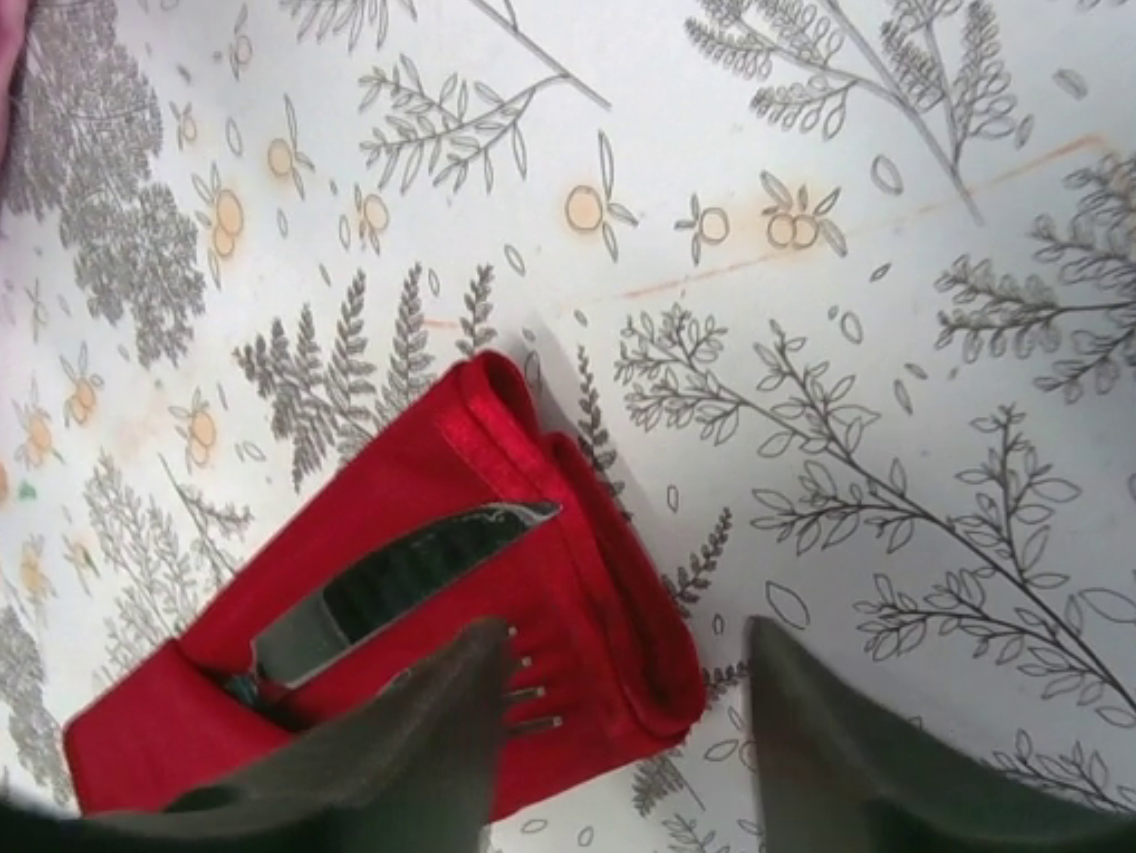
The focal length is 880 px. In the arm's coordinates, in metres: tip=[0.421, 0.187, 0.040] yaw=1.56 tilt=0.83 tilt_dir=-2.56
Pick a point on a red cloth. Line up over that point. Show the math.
Red cloth: at (603, 639)
Where the gripper would land: (671, 613)
Error right in the image ≈ -0.011 m
Error up in the image ≈ -0.005 m
Image right, in the arm's axes = (cos(yaw), sin(yaw)) = (cos(1.56), sin(1.56)) = (0.011, 1.000)
Image up, in the arm's axes = (-sin(yaw), cos(yaw)) = (-1.000, 0.011)
Move = error right × image right + error up × image up = -0.011 × (0.011, 1.000) + (-0.005) × (-1.000, 0.011) = (0.005, -0.011) m
New position = tip + move = (0.421, 0.187) + (0.005, -0.011) = (0.426, 0.176) m
Length of the move = √(0.005² + (-0.011)²) = 0.012 m
Lined up to begin with (within 0.02 m)? 0.012 < 0.02, so yes
